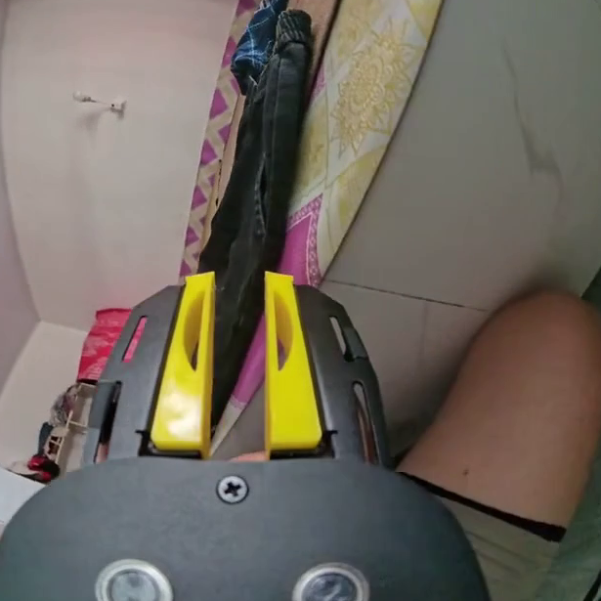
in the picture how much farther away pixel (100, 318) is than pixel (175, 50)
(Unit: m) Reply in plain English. Roughly 1.34 m.
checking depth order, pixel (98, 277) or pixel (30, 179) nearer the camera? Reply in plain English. Pixel (30, 179) is closest.
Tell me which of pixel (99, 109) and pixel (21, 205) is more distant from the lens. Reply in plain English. Pixel (21, 205), it's more distant.
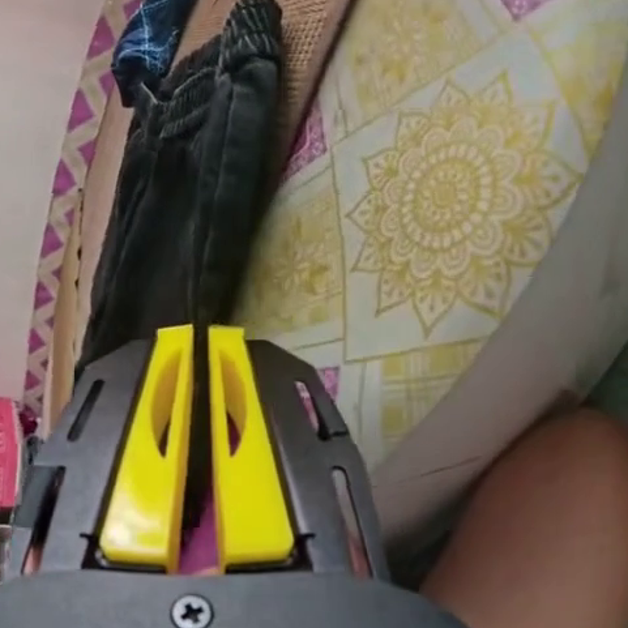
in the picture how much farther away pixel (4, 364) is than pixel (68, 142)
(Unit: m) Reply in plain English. Roughly 0.48 m.
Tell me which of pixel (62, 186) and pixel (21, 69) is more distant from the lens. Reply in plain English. Pixel (62, 186), it's more distant.
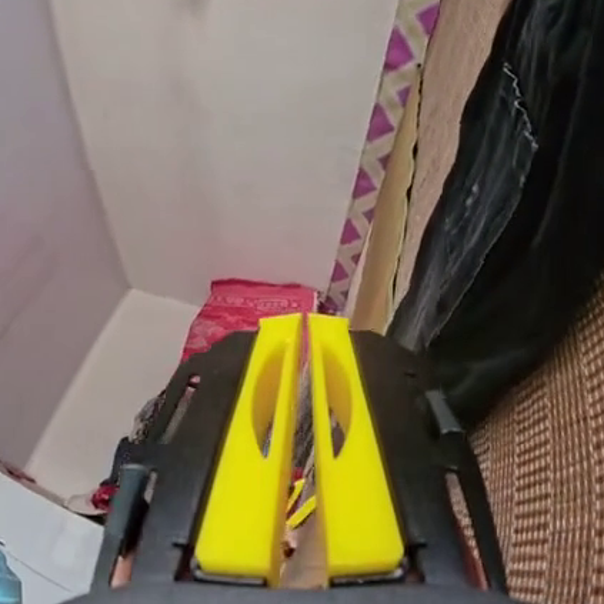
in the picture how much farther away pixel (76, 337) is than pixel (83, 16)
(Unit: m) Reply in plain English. Roughly 1.32 m.
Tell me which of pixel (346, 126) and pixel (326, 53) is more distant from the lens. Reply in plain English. Pixel (346, 126), it's more distant.
